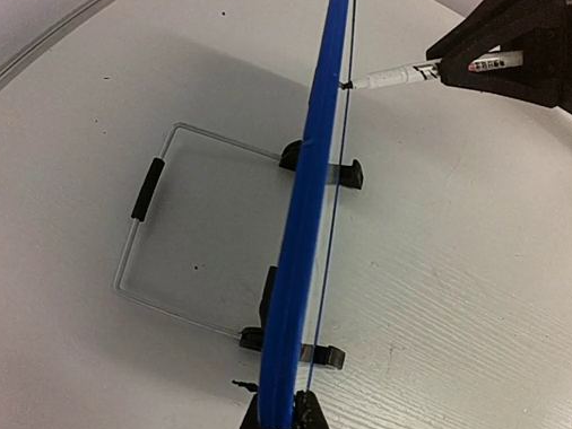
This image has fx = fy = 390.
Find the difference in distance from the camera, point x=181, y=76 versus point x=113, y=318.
0.115 metres
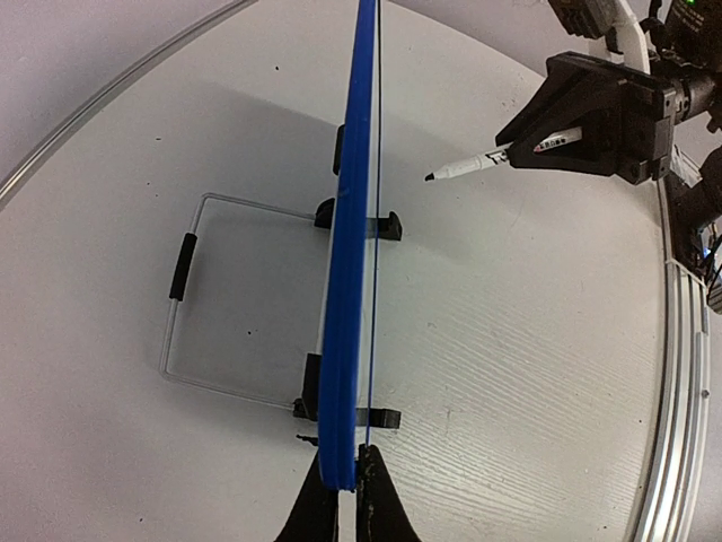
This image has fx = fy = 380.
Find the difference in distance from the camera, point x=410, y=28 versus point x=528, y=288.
0.186 metres
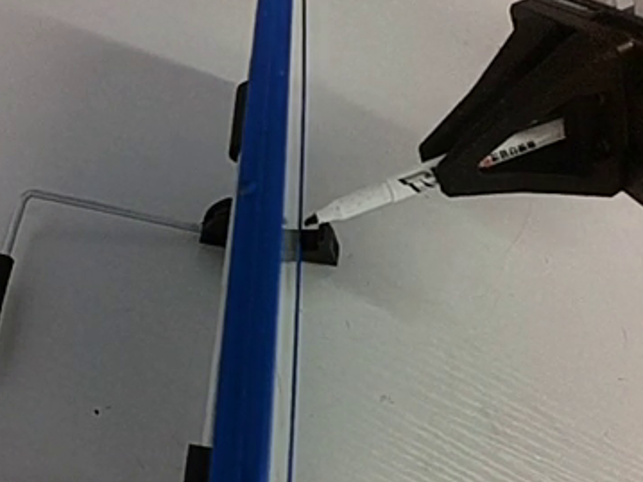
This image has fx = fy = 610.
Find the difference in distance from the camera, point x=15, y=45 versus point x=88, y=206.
0.055 metres
